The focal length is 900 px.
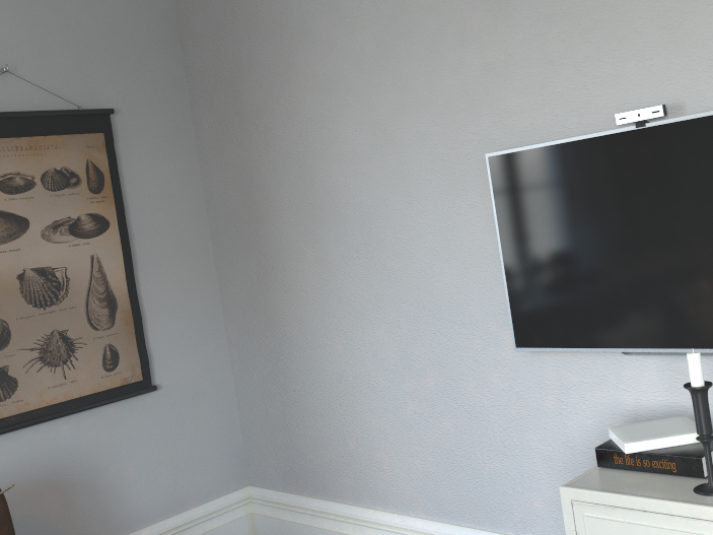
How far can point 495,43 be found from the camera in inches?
105

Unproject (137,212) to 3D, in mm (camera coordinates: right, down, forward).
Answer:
(-887, -223, 3683)

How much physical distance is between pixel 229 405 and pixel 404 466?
100cm

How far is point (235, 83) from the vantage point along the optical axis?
362cm

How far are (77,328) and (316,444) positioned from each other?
1.02 m

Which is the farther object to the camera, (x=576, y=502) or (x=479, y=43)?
(x=479, y=43)

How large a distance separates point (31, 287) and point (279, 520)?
137cm

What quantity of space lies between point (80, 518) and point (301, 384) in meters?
0.95

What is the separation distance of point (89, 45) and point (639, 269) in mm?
2348

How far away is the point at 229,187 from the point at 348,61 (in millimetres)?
888

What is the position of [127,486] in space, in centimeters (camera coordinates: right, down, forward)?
(-89, 85, 359)

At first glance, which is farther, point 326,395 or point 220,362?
point 220,362

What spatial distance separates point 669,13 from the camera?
2.25 meters

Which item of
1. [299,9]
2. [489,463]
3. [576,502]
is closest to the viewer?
[576,502]

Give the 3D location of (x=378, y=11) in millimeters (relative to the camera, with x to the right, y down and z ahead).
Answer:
(75, -859, 2987)

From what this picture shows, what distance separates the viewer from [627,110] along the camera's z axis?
2380 millimetres

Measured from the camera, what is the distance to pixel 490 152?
2.74 m

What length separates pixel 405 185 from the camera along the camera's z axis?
9.92 feet

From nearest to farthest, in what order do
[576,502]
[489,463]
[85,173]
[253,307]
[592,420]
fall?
[576,502] → [592,420] → [489,463] → [85,173] → [253,307]

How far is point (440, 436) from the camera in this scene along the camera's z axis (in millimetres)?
3084

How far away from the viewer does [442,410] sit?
3.06 m

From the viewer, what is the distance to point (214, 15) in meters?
3.65

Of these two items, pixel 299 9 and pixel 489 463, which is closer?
pixel 489 463
